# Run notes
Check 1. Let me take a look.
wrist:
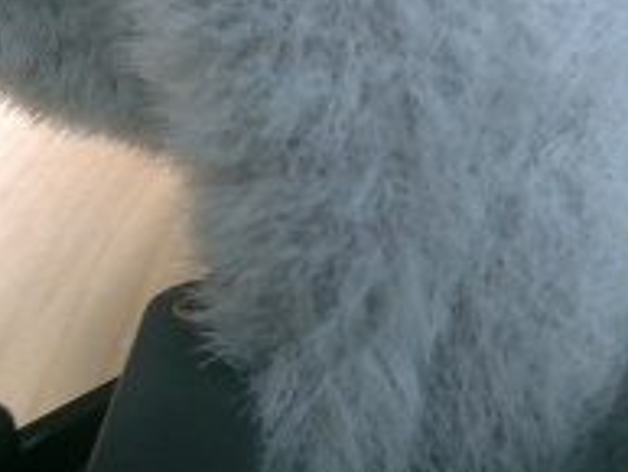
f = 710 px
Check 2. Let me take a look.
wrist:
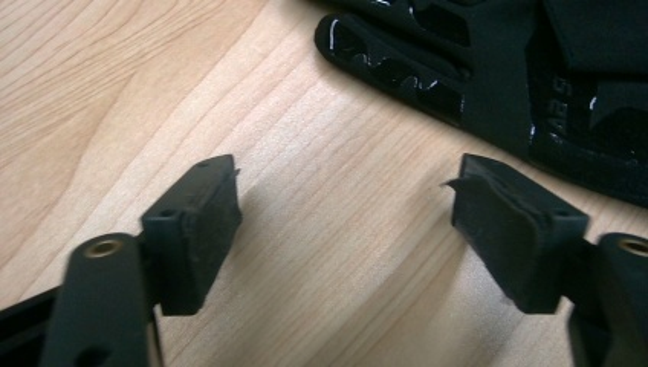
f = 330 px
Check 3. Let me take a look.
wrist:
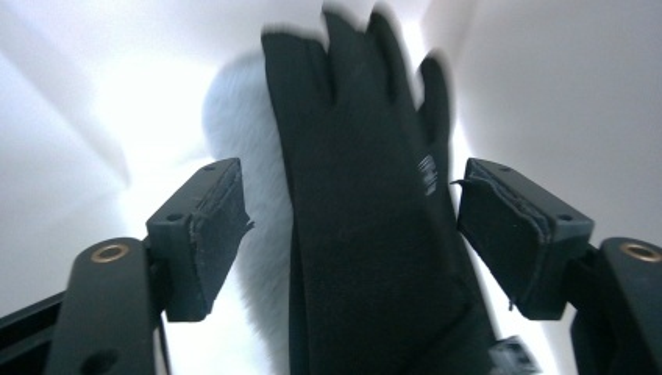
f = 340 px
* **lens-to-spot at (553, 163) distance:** 24.1 centimetres.
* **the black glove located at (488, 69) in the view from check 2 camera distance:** 10.8 centimetres.
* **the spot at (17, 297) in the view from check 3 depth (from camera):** 18.2 centimetres.
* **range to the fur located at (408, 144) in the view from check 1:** 6.4 centimetres.
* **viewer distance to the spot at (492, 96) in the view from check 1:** 6.4 centimetres.
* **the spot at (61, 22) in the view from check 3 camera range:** 22.4 centimetres.
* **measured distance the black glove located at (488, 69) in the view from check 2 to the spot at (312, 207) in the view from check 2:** 7.3 centimetres.
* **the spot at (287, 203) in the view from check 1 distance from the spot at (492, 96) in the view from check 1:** 2.2 centimetres.
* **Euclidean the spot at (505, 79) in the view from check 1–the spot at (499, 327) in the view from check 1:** 2.3 centimetres.
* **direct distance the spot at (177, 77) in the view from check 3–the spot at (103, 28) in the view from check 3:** 6.1 centimetres.
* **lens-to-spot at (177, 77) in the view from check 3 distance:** 22.3 centimetres.
